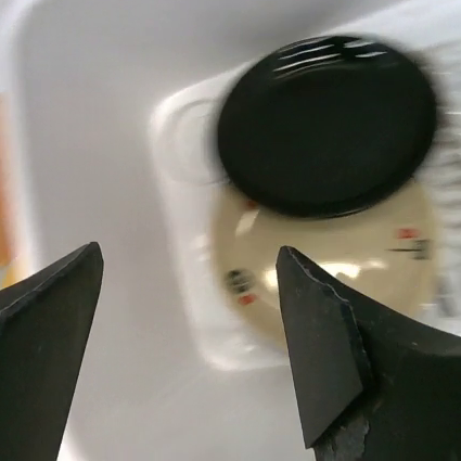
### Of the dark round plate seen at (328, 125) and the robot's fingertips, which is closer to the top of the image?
the dark round plate seen at (328, 125)

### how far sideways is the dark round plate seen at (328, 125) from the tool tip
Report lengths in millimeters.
right by 86 mm

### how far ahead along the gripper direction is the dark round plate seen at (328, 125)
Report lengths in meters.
about 0.14 m

